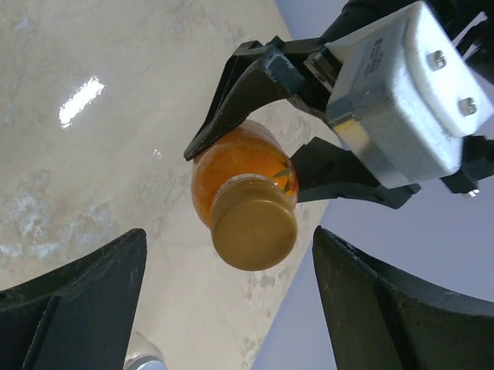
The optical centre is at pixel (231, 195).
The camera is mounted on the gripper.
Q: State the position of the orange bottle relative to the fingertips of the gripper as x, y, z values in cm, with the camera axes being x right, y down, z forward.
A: [0.8, -2.5, 1.1]
